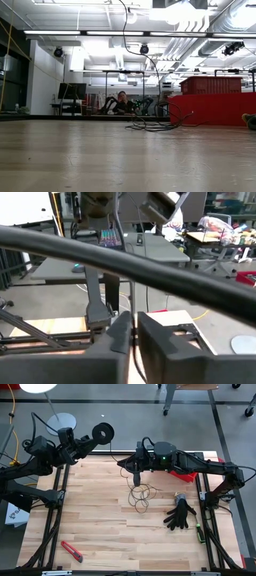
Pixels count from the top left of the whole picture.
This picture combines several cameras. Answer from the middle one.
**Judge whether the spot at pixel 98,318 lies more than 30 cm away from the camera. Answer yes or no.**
Yes

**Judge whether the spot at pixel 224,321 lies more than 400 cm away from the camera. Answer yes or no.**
No

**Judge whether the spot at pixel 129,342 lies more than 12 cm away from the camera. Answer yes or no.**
No

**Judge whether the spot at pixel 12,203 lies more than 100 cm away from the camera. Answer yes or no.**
Yes

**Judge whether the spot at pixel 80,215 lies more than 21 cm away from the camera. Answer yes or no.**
Yes

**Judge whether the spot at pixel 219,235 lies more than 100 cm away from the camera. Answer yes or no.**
Yes

